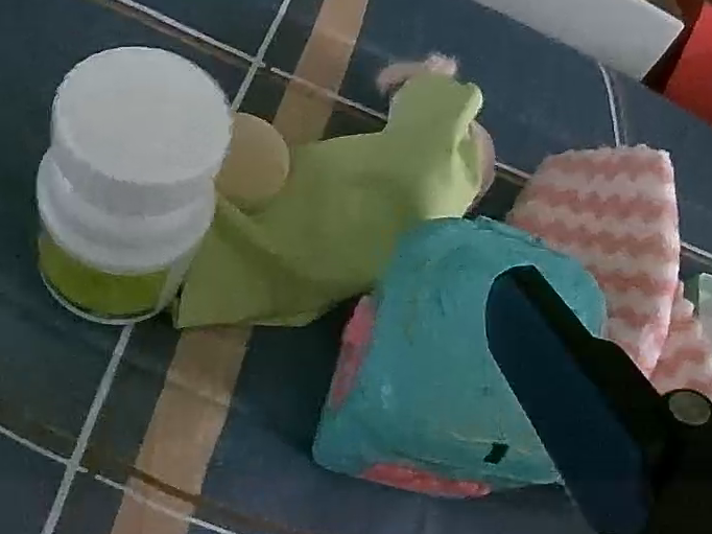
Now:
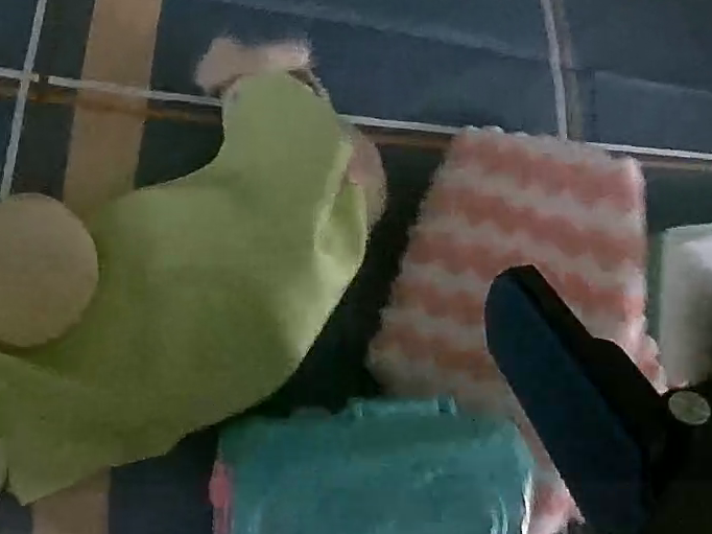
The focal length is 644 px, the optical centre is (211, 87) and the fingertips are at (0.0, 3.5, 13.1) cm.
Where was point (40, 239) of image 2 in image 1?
[255, 139]
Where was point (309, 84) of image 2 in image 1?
[456, 81]
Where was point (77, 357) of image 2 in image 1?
[260, 225]
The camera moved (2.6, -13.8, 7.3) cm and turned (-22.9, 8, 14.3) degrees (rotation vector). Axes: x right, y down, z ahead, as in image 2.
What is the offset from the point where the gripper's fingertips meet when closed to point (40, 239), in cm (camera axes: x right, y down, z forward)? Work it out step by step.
Same point in image 1: (255, 139)
Lens distortion: small
With the camera's turn undone = (255, 139) rotated by (22.9, -8, -14.3) degrees = (143, -125)
Shift in y = -125 - 239 = -364 px
Pixels from centre = -125 - 87 = -212 px
Depth = (focal length * move down - pixels from centre * move ahead) / shift = (644 * (-13.8) - (-212) * 7.3) / (-364) = (-8887.2 - (-1547.6)) / (-364) = -7339.6 / (-364) = 20.2 cm
Right of the camera: about -5.6 cm
Down from the camera: about 5.0 cm
Offset = (right, down, depth) - fingertips = (-5.6, 5.0, 20.2) - (0.0, 3.5, 13.1) = (-5.6, 1.5, 7.1) cm
Between the fingers? no
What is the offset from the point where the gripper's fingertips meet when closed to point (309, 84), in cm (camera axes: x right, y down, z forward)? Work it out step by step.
Same point in image 1: (456, 81)
Lens distortion: small
With the camera's turn undone = (456, 81) rotated by (22.9, -8, -14.3) degrees = (334, -239)
Shift in y = -239 - 84 = -323 px
Pixels from centre = -239 - 87 = -326 px
Depth = (focal length * move down - pixels from centre * move ahead) / shift = (644 * (-13.8) - (-326) * 7.3) / (-323) = (-8887.2 - (-2379.8)) / (-323) = -6507.4 / (-323) = 20.1 cm
Right of the camera = (x - centre x) * depth / focal length = (309 - 211) * 20.1 / 644 = 3.1 cm
Down from the camera = (y - centre y) * depth / focal length = (84 - 87) * 20.1 / 644 = -0.1 cm
Offset = (right, down, depth) - fingertips = (3.1, -0.1, 20.1) - (0.0, 3.5, 13.1) = (3.1, -3.6, 7.0) cm
Between the fingers? no
